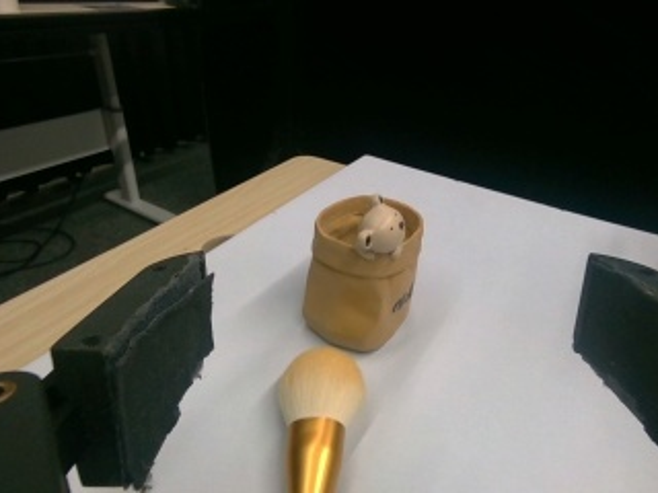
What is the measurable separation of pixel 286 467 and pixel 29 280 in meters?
1.55

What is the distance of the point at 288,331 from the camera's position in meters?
0.31

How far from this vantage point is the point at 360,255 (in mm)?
258

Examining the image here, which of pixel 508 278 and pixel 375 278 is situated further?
pixel 508 278

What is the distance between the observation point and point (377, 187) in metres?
0.51

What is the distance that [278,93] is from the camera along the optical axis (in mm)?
1486

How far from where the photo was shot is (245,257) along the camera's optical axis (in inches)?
15.07

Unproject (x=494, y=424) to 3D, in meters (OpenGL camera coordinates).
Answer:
(0.096, -0.103, -0.253)

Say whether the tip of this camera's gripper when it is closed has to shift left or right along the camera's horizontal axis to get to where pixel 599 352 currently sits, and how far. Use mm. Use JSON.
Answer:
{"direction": "right", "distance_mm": 32}

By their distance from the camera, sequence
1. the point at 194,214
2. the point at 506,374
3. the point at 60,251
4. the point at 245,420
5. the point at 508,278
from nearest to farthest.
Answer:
the point at 245,420, the point at 506,374, the point at 508,278, the point at 194,214, the point at 60,251

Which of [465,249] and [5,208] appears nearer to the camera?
[465,249]

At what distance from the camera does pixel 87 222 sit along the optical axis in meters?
1.74

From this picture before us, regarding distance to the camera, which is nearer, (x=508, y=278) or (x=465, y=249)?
(x=508, y=278)

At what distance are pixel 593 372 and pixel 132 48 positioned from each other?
2.14 meters

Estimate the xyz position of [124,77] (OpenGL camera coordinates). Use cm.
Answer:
(-87.1, 72.5, -194.7)

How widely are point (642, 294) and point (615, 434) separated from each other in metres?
0.24

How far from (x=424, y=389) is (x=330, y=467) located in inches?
3.46

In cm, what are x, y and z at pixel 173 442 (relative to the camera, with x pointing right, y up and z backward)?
(-8.1, -10.3, -23.8)

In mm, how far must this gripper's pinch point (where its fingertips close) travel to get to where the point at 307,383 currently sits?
143

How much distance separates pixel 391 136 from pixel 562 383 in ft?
2.40

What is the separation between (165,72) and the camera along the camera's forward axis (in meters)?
2.11

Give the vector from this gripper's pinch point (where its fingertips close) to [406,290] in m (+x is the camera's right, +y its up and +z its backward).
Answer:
(0.035, -0.022, -0.180)

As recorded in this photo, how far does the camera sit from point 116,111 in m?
1.61

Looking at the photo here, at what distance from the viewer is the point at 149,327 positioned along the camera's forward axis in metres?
0.07

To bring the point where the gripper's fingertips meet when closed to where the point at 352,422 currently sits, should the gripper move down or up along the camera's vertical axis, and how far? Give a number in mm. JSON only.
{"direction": "down", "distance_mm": 92}

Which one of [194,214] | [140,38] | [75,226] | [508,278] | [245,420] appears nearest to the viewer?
[245,420]

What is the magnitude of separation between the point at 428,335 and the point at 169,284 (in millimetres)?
262
